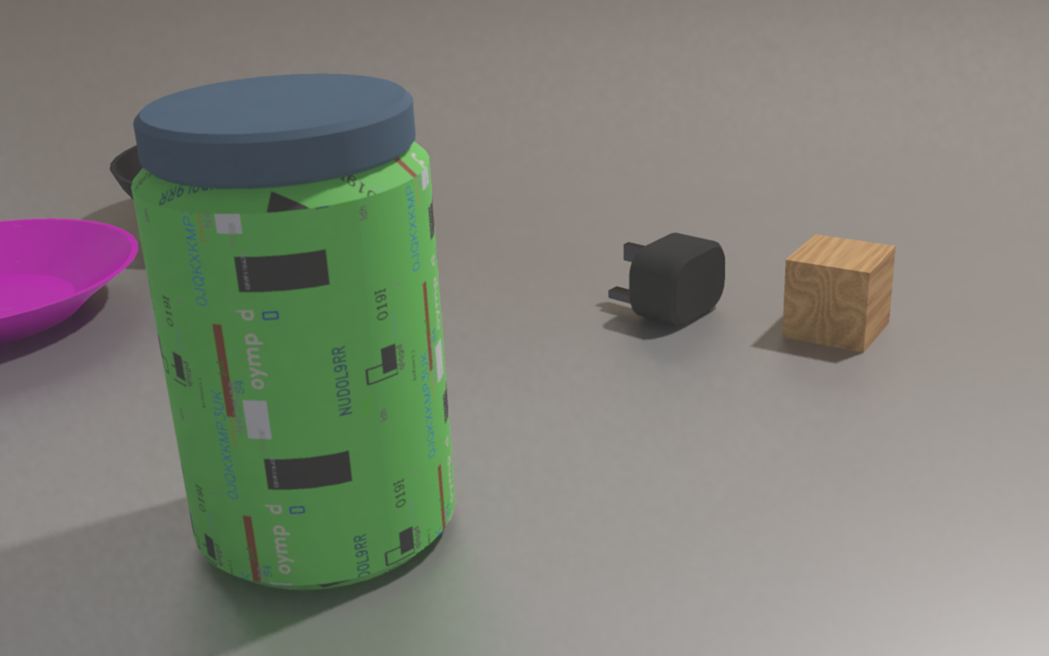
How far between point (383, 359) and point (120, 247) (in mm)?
320

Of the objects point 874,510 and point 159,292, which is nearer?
point 159,292

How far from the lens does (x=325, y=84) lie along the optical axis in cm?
36.7

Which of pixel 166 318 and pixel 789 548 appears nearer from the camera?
pixel 166 318

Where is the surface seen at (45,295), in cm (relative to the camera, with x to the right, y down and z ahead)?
(-23.9, -1.6, 60.2)

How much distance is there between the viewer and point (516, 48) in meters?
1.175

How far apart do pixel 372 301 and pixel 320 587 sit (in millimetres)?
94

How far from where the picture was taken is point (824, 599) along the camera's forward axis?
35.6 centimetres

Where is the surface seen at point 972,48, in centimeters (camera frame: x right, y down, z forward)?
(40.2, -25.0, 108.2)

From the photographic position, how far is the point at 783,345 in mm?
520

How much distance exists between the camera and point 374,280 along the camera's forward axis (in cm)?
33.5

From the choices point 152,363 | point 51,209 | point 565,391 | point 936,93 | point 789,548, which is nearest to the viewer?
point 789,548

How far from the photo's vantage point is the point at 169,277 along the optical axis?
1.098ft

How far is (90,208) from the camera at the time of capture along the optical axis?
74.8 centimetres

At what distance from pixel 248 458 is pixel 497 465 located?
0.113m

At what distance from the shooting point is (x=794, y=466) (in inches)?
16.77

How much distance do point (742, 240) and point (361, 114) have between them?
354 millimetres
